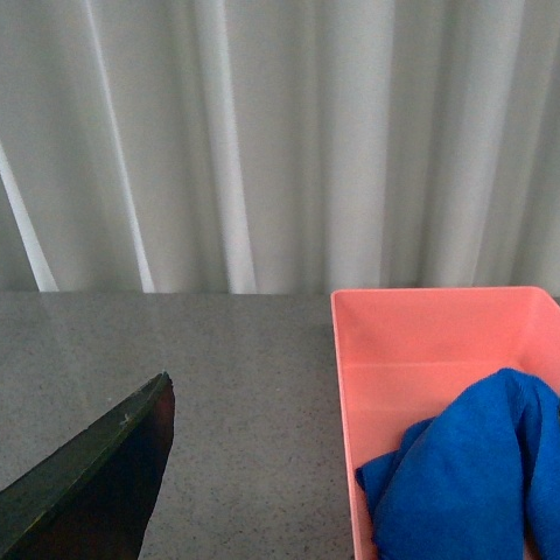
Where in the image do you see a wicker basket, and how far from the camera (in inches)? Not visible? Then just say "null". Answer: null
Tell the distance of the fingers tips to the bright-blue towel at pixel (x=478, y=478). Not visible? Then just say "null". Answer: 11.7 inches
